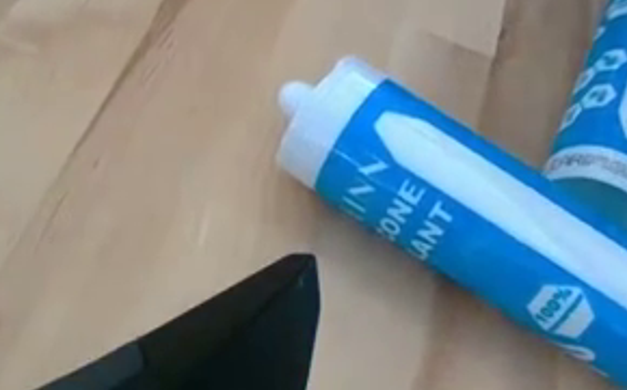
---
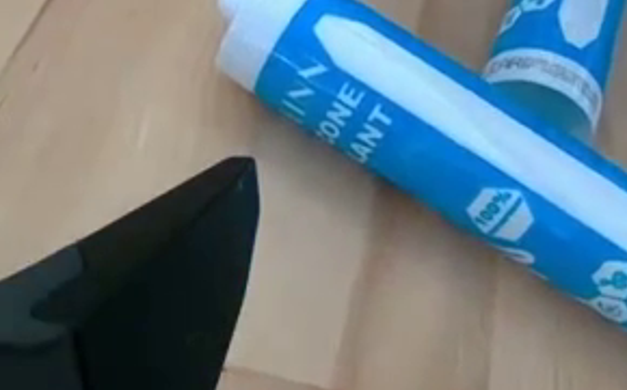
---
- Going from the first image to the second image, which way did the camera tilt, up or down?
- Down
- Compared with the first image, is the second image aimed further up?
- No
